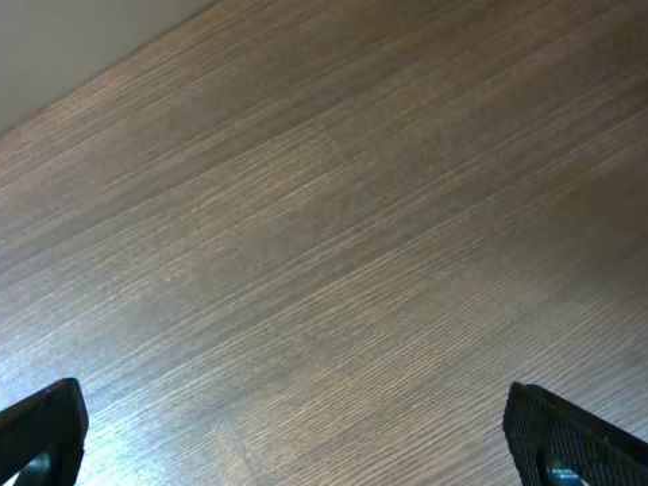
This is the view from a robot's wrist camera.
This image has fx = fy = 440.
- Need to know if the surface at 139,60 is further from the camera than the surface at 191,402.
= yep
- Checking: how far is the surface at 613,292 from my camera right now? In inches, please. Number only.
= 12.1
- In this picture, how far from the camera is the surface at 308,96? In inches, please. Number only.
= 13.8
